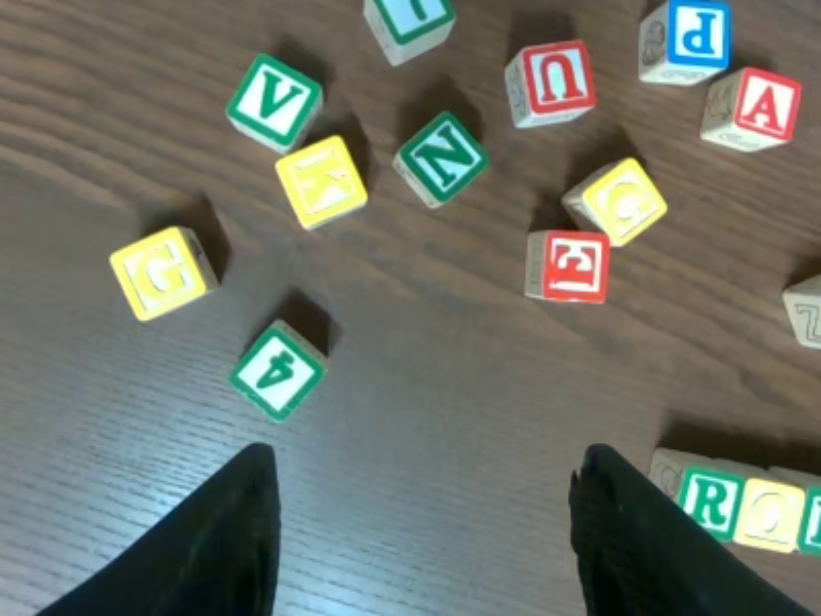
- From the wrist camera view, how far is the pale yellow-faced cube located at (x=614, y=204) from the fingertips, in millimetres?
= 222
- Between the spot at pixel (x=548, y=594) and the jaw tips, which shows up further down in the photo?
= the spot at pixel (x=548, y=594)
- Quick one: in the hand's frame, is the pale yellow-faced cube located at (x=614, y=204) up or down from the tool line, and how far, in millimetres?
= down: 40
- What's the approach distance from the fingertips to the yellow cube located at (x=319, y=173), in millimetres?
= 192
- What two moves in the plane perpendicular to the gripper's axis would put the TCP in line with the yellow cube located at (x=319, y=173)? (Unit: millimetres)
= left: 42 and down: 22
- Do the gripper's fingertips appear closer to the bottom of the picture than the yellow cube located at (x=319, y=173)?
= yes
